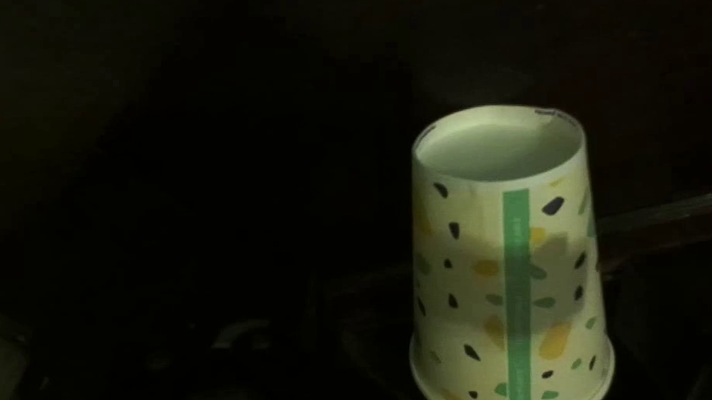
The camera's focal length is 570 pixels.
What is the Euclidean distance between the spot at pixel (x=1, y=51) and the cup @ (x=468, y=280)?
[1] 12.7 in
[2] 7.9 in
[2] 7.9 in
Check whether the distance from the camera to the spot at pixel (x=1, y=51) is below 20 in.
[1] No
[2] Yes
[2] Yes
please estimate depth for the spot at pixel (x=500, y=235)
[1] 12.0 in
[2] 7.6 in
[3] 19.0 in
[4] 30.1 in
[2] 7.6 in
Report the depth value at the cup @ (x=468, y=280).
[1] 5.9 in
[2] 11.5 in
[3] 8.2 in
[3] 8.2 in
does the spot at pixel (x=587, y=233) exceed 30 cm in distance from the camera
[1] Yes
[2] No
[2] No
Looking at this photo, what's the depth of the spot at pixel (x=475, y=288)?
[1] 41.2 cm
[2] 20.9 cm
[2] 20.9 cm
